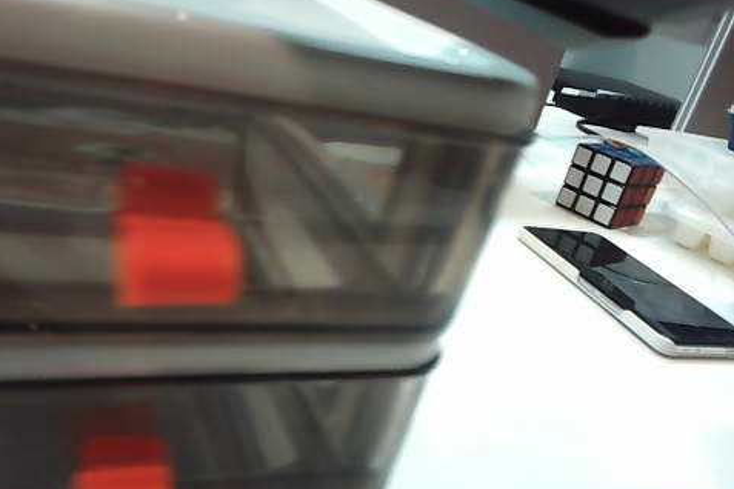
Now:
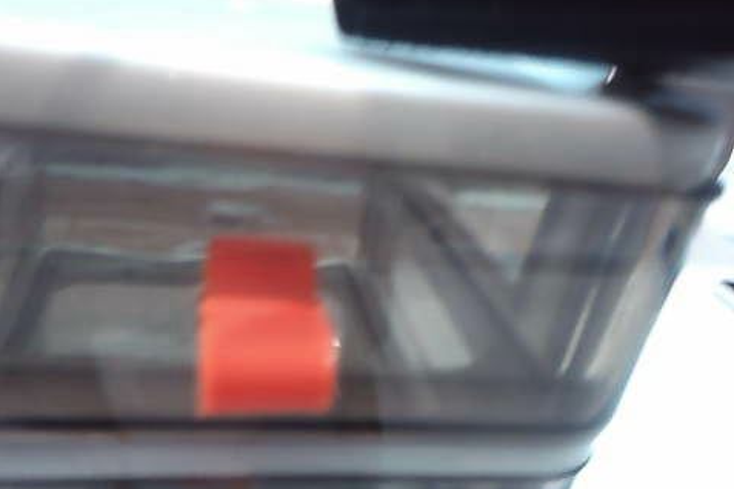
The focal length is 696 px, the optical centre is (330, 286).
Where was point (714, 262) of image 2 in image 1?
[522, 213]
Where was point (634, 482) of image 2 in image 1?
[444, 383]
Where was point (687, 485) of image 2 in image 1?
[485, 384]
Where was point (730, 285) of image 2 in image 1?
[531, 229]
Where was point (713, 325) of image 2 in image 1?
[516, 263]
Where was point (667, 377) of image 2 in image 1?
[476, 304]
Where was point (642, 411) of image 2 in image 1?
[454, 330]
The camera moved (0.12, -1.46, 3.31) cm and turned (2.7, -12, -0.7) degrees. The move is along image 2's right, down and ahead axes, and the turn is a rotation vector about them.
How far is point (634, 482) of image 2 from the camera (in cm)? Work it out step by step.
In image 1: (444, 383)
Lens distortion: small
Without the rotation = (444, 383) rotated by (-2.7, 12, 0.7) degrees = (602, 426)
Disparity in y = 426 - 482 = -56 px
Pixels from centre = 426 - 286 = 140 px
Depth = (focal length * move down - pixels from centre * move ahead) / disparity = (696 * (-1.46) - 140 * 3.31) / (-56) = (-1016.16 - 463.4) / (-56) = -1479.56 / (-56) = 26.4 cm
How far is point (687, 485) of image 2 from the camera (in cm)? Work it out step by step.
In image 1: (485, 384)
Lens distortion: small
Without the rotation = (485, 384) rotated by (-2.7, 12, 0.7) degrees = (648, 429)
Disparity in y = 429 - 485 = -56 px
Pixels from centre = 429 - 286 = 143 px
Depth = (focal length * move down - pixels from centre * move ahead) / disparity = (696 * (-1.46) - 143 * 3.31) / (-56) = (-1016.16 - 473.33) / (-56) = -1489.49 / (-56) = 26.6 cm
